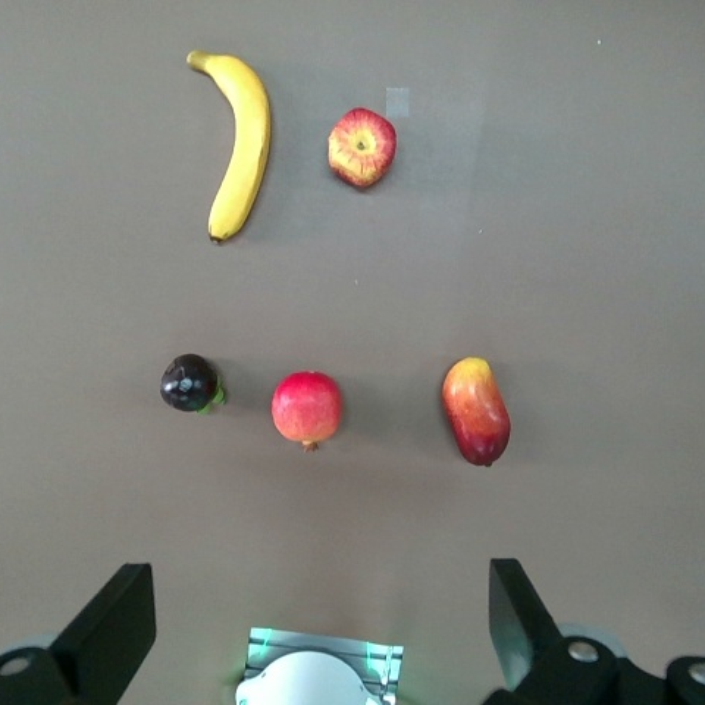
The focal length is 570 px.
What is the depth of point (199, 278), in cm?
63.5
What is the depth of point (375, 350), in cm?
65.0
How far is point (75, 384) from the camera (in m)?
0.665
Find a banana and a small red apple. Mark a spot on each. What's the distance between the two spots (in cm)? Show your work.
Banana: pixel (231, 72), depth: about 56.6 cm
Small red apple: pixel (362, 143), depth: about 56.6 cm
Gap across the image: about 14.9 cm
Depth gap = 56.6 - 56.6 = 0.0 cm
Total distance = sqrt(gap across the image^2 + depth gap^2) = sqrt(14.9^2 + 0.0^2) = 14.9 cm
